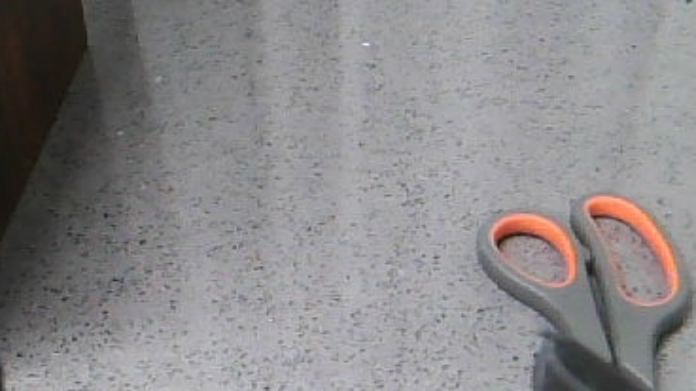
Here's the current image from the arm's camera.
the scissors measured width:
8cm
viewer distance to the scissors:
35cm
